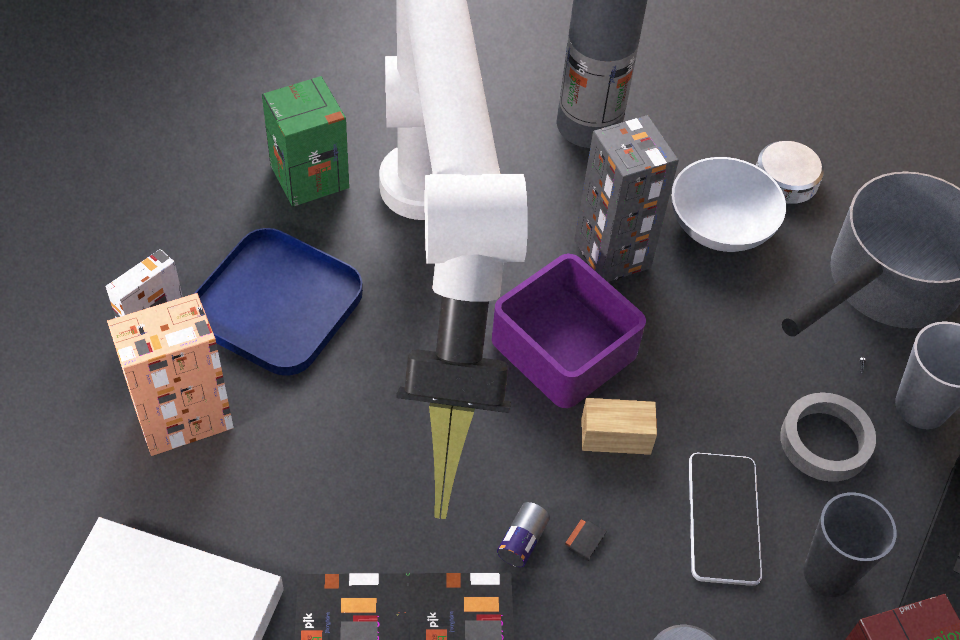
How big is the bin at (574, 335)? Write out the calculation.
True span ~ 14.9 cm
Edges: (522, 283), (613, 374)
Span in the image = sqrt((613 - 522)**2 + (374 - 283)**2) = 129 px
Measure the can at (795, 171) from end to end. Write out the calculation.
True span ~ 8.7 cm
Edges: (773, 143), (813, 194)
Span in the image = sqrt((813 - 773)**2 + (194 - 143)**2) = 65 px
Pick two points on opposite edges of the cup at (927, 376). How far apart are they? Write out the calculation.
True span ~ 12.0 cm
Edges: (927, 326), (927, 428)
Span in the image = 428 - 326 = 102 px
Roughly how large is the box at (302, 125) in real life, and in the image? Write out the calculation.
True span ~ 14.5 cm
Edges: (290, 85), (324, 195)
Span in the image = sqrt((324 - 290)**2 + (195 - 85)**2) = 115 px
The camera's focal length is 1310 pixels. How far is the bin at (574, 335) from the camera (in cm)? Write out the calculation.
Distance from the camera = focal length * true span / span in the image = 1310 * 14.9 / 129 = 151.3 cm
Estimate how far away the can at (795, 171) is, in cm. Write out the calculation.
Distance from the camera = focal length * true span / span in the image = 1310 * 8.7 / 65 = 175.3 cm
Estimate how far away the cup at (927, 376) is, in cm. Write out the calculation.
Distance from the camera = focal length * true span / span in the image = 1310 * 12.0 / 102 = 154.1 cm
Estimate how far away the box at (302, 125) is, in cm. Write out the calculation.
Distance from the camera = focal length * true span / span in the image = 1310 * 14.5 / 115 = 165.2 cm
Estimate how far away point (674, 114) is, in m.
1.767
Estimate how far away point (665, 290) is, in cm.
159.4
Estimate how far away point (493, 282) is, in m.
1.194
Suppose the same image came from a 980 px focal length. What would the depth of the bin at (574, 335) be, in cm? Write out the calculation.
Distance from the camera = focal length * true span / span in the image = 980 * 14.9 / 129 = 113.2 cm
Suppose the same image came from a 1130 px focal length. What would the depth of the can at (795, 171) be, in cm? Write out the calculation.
Distance from the camera = focal length * true span / span in the image = 1130 * 8.7 / 65 = 151.2 cm
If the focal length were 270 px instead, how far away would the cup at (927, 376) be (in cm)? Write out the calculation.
Distance from the camera = focal length * true span / span in the image = 270 * 12.0 / 102 = 31.8 cm
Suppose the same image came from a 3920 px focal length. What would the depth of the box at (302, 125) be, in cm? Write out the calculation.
Distance from the camera = focal length * true span / span in the image = 3920 * 14.5 / 115 = 494.3 cm
